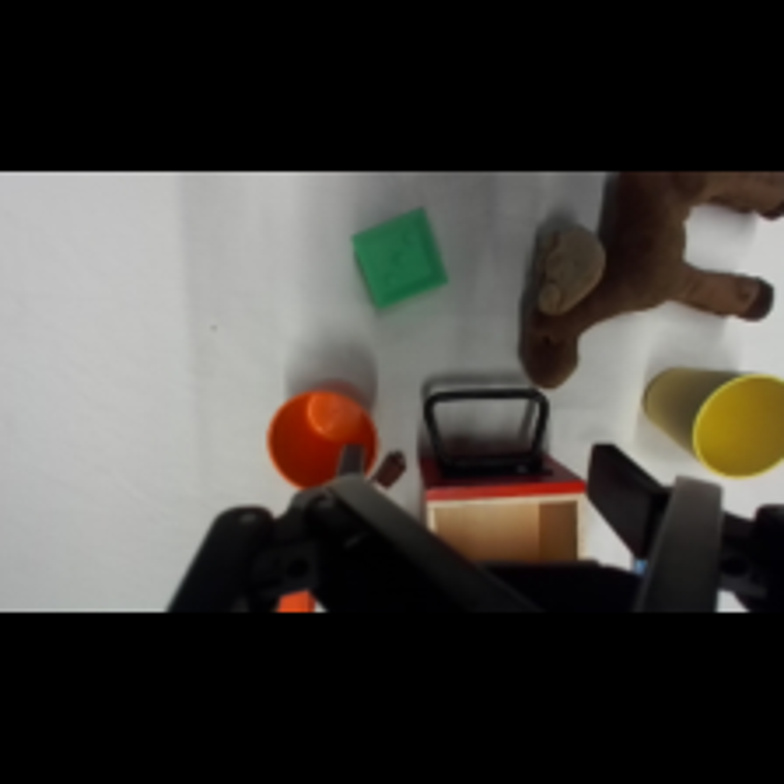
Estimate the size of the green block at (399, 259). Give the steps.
Actual size ≈ 5.3 cm
Edge pixels: (366, 271), (435, 246)
Size in the image = √((435 - 366)² + (271 - 246)²) = 73 px
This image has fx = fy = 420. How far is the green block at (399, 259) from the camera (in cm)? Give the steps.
Distance = focal length × actual size / size in the image = 420 × 5.3 / 73 = 30.5 cm
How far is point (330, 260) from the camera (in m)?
0.357
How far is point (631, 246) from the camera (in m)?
0.311
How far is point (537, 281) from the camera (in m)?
0.361
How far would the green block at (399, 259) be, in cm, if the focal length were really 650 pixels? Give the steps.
Distance = focal length × actual size / size in the image = 650 × 5.3 / 73 = 47.2 cm
